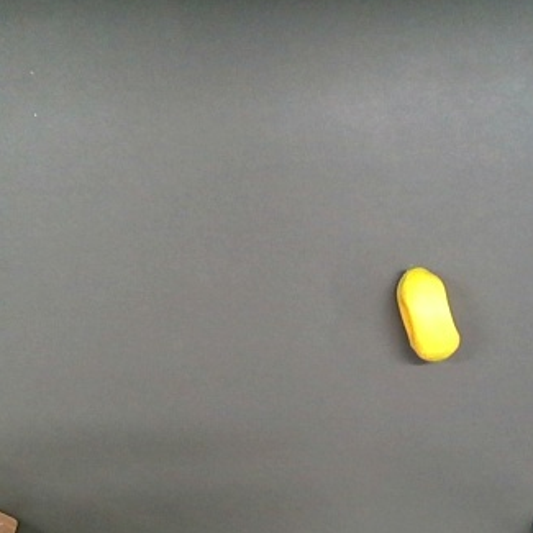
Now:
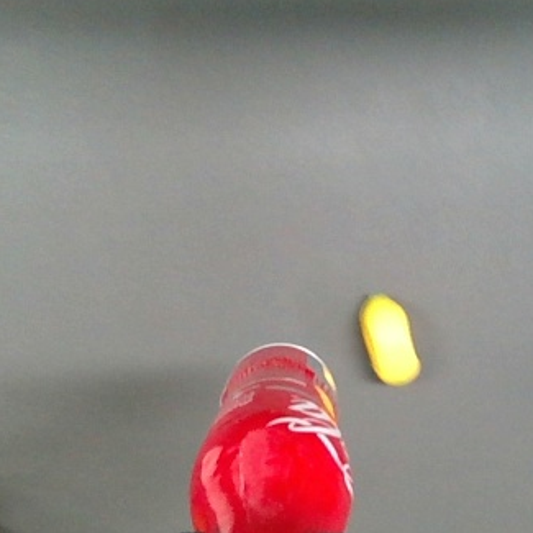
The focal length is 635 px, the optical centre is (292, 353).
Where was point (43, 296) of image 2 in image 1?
[66, 275]
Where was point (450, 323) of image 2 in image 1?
[491, 296]
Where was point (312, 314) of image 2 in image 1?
[344, 288]
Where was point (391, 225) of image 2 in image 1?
[425, 192]
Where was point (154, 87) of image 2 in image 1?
[178, 58]
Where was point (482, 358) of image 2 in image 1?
[528, 333]
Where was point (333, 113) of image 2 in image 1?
[361, 78]
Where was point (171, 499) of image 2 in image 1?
[199, 490]
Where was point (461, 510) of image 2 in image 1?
[510, 502]
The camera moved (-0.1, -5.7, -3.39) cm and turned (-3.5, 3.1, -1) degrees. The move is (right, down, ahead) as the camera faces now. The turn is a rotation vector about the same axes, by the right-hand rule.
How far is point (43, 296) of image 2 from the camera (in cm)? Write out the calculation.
Same point in image 1: (66, 275)
Lens distortion: small
Without the rotation = (66, 275) rotated by (3.5, -3.1, 1) degrees = (26, 229)
Parallax in y = 229 - 296 = -67 px
Pixels from centre = 229 - 353 = -124 px
Depth = (focal length * move down - pixels from centre * move ahead) / parallax = (635 * (-5.7) - (-124) * (-3.39)) / (-67) = (-3619.5 - 420.36) / (-67) = -4039.86 / (-67) = 60.3 cm
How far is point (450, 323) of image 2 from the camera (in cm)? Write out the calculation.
Same point in image 1: (491, 296)
Lens distortion: small
Without the rotation = (491, 296) rotated by (3.5, -3.1, 1) degrees = (456, 261)
Parallax in y = 261 - 323 = -62 px
Pixels from centre = 261 - 353 = -92 px
Depth = (focal length * move down - pixels from centre * move ahead) / parallax = (635 * (-5.7) - (-92) * (-3.39)) / (-62) = (-3619.5 - 311.88) / (-62) = -3931.38 / (-62) = 63.4 cm
